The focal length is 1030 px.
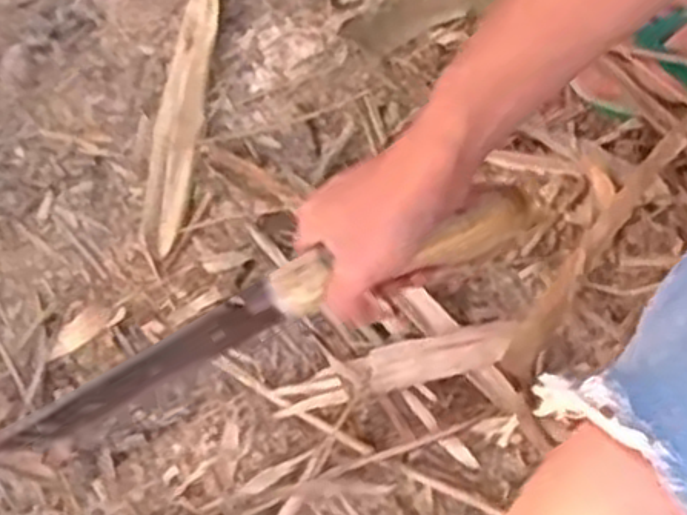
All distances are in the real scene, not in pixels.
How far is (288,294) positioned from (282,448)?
204 mm

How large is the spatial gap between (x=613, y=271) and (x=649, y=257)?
2.6cm

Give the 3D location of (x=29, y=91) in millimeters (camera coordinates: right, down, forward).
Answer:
(-300, -159, 975)

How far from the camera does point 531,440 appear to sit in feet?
2.335

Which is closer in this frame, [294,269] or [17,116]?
[294,269]

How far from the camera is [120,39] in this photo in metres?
0.966

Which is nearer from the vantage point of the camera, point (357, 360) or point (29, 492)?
point (357, 360)

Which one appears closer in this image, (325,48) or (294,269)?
(294,269)

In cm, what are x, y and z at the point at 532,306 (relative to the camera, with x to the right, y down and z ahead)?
(13.7, 3.6, 74.9)

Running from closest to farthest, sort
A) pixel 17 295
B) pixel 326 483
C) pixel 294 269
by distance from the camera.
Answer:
1. pixel 294 269
2. pixel 326 483
3. pixel 17 295

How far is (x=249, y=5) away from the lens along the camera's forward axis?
3.028 feet

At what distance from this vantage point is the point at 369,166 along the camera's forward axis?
1.808 feet

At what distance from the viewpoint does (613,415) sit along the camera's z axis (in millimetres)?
303

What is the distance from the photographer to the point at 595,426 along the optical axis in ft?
1.005

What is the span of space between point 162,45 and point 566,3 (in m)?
0.547

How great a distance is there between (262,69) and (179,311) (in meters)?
0.226

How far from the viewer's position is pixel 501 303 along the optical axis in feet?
2.516

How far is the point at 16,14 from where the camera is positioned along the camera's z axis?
3.334 ft

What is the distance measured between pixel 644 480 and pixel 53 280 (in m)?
0.691

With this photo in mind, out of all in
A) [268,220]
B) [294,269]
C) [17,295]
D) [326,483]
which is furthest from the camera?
[17,295]

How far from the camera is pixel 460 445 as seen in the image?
716 mm

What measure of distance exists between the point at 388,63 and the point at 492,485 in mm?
344

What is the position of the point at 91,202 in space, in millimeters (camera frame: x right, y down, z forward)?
(-223, -49, 903)
